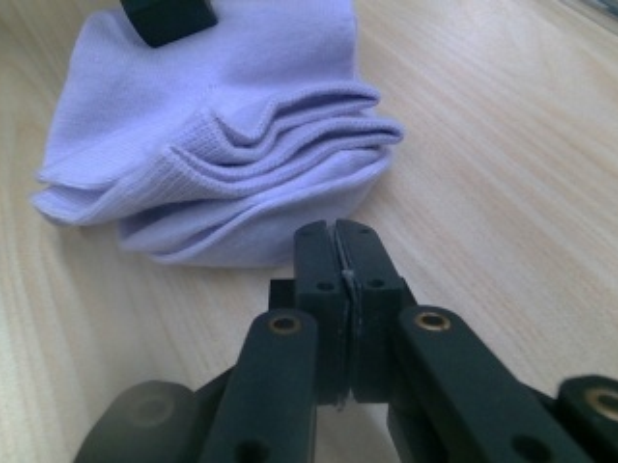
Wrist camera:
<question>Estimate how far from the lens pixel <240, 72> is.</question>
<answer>approx. 11.3 centimetres</answer>
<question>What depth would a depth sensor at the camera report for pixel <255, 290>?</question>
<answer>approx. 11.1 centimetres</answer>
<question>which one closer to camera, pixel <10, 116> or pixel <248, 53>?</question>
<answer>pixel <248, 53></answer>
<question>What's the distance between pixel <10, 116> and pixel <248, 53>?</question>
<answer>approx. 9.9 centimetres</answer>
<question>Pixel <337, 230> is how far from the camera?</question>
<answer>approx. 8.9 centimetres</answer>
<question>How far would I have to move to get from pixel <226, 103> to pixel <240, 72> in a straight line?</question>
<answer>approx. 2.3 centimetres</answer>
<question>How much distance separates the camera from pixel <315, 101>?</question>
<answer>approx. 9.9 centimetres</answer>
